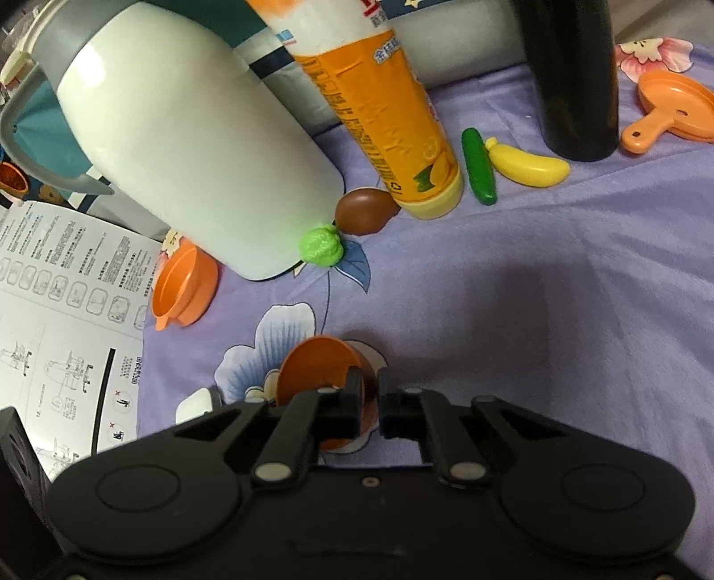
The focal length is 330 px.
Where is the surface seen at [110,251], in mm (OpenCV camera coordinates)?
(-424, -70, 423)

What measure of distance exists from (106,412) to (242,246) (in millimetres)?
329

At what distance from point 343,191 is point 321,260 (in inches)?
3.12

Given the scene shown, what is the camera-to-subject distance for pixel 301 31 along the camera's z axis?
0.368 feet

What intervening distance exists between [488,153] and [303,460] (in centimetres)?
23.3

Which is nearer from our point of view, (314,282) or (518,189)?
(518,189)

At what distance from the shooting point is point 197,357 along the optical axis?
296 millimetres

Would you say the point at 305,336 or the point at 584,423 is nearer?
the point at 584,423

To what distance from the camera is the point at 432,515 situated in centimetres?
4.5

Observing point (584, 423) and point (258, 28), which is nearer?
point (584, 423)

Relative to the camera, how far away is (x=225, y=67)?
0.549ft

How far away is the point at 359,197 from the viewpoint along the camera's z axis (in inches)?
9.41

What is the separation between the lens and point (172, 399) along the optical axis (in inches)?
11.44

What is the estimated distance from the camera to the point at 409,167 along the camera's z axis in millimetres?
186

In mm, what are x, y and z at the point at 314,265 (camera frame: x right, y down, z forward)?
(-44, -23, 265)

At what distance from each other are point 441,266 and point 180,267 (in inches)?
12.01

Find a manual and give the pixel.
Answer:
(58, 304)

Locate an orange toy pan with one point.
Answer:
(674,109)

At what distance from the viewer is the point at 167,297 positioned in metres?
0.34
